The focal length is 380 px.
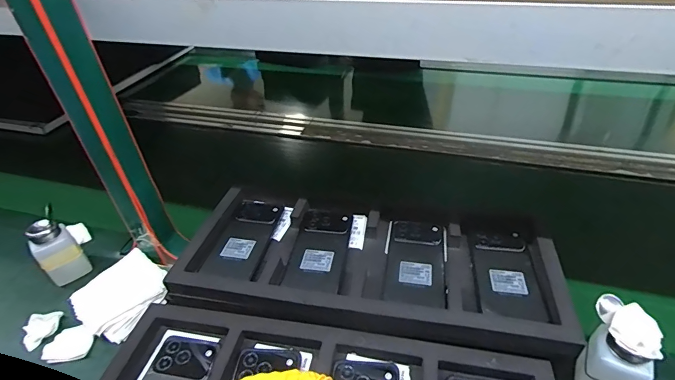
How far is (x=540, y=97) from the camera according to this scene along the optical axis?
2189 mm

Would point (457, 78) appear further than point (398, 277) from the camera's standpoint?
Yes

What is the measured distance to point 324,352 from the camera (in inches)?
17.41

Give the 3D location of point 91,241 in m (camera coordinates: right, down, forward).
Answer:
(-0.424, 0.090, 0.667)

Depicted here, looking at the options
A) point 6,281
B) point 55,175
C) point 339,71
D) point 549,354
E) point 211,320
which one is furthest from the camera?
point 339,71

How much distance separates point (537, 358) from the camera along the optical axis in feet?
1.38

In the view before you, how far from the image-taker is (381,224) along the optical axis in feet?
1.90

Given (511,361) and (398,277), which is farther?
(398,277)

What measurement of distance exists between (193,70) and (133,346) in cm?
124.2

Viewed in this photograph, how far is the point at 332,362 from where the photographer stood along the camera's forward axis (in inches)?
17.24

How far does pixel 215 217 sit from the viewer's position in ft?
1.89

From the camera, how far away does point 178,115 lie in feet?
3.45

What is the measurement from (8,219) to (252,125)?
53.9 centimetres

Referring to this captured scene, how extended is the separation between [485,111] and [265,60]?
1.38m

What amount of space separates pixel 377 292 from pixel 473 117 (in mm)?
1993

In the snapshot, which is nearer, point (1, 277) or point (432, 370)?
point (432, 370)

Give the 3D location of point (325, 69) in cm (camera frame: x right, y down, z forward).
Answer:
(-4.2, -42.1, 135.0)

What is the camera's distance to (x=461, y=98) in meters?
2.20

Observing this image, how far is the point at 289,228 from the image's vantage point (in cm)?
58.5

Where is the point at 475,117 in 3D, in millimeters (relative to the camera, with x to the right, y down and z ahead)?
(803, -419, 2231)

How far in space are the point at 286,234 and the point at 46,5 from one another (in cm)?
38.6

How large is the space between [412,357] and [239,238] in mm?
283

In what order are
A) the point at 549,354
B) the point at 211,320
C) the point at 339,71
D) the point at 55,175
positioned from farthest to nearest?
the point at 339,71 → the point at 55,175 → the point at 211,320 → the point at 549,354
